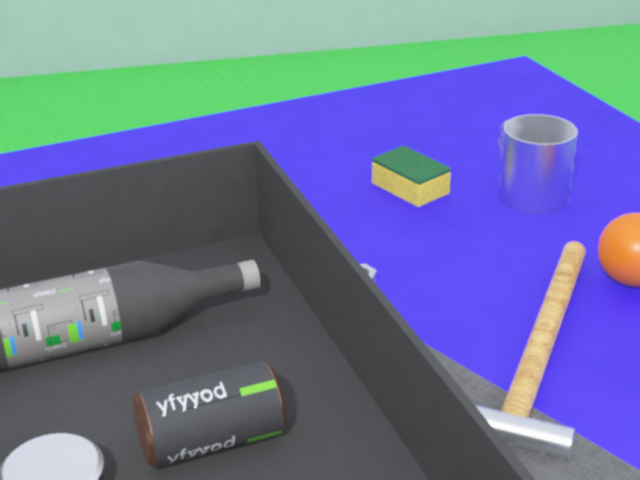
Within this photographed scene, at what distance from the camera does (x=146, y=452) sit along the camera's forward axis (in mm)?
905

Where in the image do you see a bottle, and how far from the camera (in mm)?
[106,307], 1029 mm

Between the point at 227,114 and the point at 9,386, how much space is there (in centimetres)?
66.0

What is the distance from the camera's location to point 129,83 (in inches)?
147.96

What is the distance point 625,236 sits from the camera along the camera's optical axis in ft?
3.680

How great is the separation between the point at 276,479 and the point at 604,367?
13.77 inches

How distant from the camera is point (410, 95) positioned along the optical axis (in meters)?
1.621

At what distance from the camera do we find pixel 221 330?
109.3cm

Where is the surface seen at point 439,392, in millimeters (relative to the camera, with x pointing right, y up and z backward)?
(94, -121, -842)

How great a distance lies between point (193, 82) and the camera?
3758 millimetres

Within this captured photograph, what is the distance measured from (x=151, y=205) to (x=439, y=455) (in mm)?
480

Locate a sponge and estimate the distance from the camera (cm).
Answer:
(411, 175), 131.2 cm

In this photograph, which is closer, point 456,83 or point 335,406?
point 335,406

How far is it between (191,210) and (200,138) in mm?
309

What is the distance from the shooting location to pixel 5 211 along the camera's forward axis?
1129 mm

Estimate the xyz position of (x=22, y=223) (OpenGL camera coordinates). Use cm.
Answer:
(-31.9, 1.8, -114.3)

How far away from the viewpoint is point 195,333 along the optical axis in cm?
109.0

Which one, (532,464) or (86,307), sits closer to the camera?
(532,464)

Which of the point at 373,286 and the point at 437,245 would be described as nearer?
the point at 373,286
